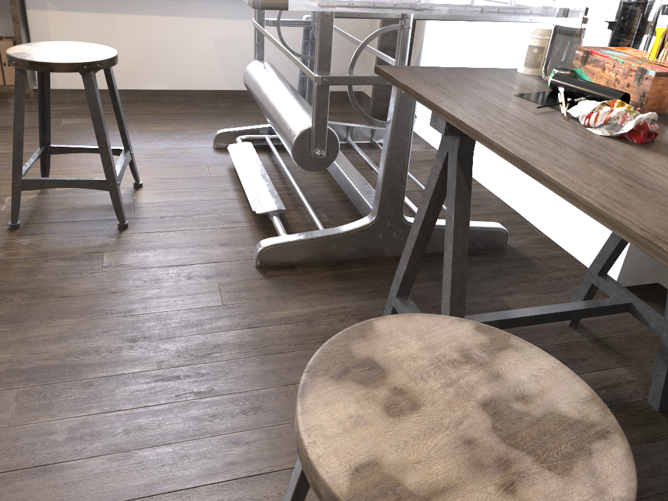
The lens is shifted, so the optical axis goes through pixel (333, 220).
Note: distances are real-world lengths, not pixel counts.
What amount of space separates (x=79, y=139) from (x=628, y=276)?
87.5 inches

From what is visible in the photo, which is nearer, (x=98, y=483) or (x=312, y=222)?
(x=98, y=483)

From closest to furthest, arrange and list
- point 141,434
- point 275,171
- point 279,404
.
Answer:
1. point 141,434
2. point 279,404
3. point 275,171

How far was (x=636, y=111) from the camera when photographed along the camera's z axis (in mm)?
926

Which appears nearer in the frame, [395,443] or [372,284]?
[395,443]

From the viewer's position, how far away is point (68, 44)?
1843mm

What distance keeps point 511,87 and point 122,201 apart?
126 centimetres

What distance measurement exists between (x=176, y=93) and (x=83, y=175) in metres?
1.25

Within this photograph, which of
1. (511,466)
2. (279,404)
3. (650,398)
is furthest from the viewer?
(650,398)

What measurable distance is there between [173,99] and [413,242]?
238cm

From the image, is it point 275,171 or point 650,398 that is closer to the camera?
point 650,398

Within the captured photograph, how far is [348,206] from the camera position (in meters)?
2.16

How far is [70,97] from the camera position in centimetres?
308

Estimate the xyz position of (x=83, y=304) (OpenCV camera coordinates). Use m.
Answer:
(-0.65, 0.22, 1.49)

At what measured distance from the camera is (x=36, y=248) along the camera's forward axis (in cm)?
171

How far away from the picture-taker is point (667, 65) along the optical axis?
1.07m

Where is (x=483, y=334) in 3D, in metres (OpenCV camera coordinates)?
(0.17, 0.13, 0.66)

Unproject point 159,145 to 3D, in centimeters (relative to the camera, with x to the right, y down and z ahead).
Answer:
(-77, -33, 256)

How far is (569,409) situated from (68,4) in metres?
3.23

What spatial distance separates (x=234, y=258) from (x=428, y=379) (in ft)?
4.06

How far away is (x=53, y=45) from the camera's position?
5.94 feet

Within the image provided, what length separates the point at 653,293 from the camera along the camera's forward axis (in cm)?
179

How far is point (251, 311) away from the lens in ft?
5.01
